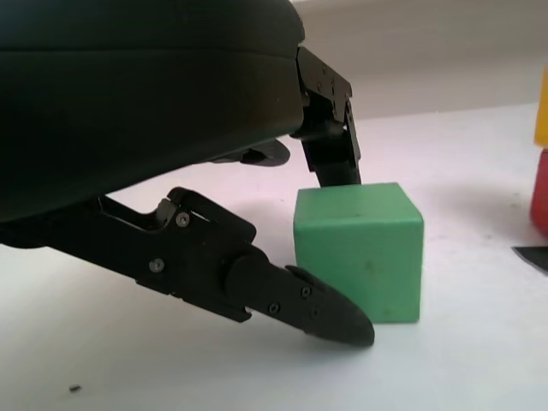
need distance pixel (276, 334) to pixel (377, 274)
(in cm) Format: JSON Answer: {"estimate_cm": 4.7}
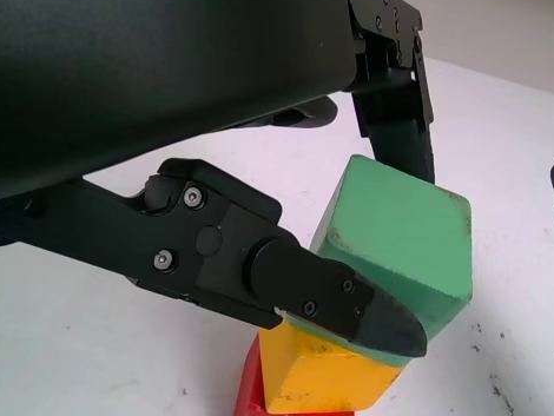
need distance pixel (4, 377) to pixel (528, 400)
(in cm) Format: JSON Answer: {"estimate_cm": 28.6}
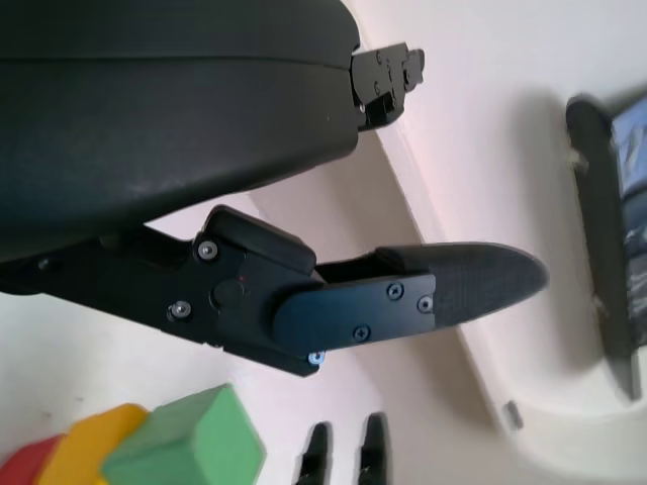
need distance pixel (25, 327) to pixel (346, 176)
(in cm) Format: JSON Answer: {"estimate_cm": 45.0}
